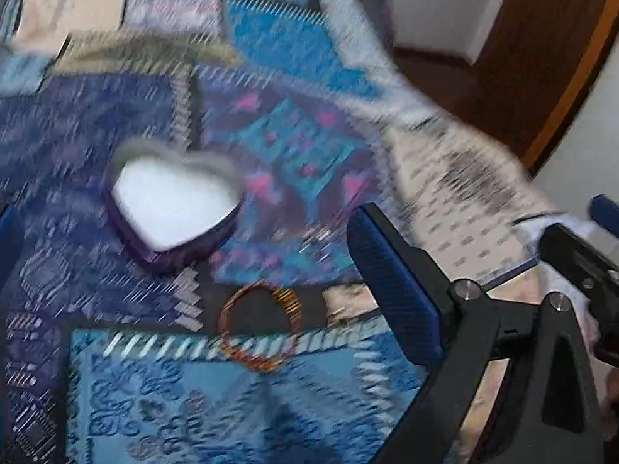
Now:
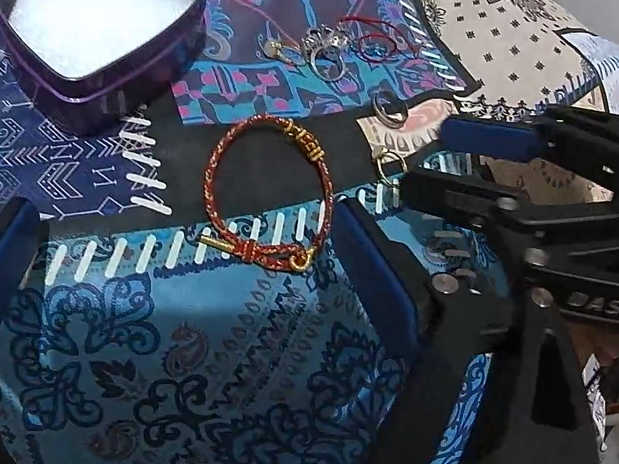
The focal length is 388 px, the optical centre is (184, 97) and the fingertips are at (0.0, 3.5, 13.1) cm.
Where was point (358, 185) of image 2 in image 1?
[315, 330]
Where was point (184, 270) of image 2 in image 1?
[202, 360]
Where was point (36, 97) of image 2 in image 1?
[125, 245]
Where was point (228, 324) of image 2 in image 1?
[220, 393]
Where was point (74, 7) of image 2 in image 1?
[157, 192]
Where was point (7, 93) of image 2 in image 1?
[105, 239]
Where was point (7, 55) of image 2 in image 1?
[106, 213]
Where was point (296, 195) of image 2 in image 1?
[274, 330]
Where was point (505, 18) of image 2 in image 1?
[466, 215]
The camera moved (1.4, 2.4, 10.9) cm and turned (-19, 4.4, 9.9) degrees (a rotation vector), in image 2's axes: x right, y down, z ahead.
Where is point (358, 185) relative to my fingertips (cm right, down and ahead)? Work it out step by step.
In image 1: (315, 330)
Lens distortion: too large to triangulate
Depth: about 15.5 cm
Right of the camera: about 7.7 cm
Down from the camera: about 3.9 cm
Offset = (right, down, depth) - fingertips = (7.7, 3.9, 15.5) - (0.0, 3.5, 13.1) = (7.7, 0.4, 2.4) cm
Between the fingers? no
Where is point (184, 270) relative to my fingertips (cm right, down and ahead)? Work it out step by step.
In image 1: (202, 360)
Lens distortion: too large to triangulate
Depth: about 12.2 cm
Right of the camera: about 0.0 cm
Down from the camera: about 5.9 cm
Offset = (right, down, depth) - fingertips = (0.0, 5.9, 12.2) - (0.0, 3.5, 13.1) = (0.0, 2.4, -0.9) cm
Between the fingers? no
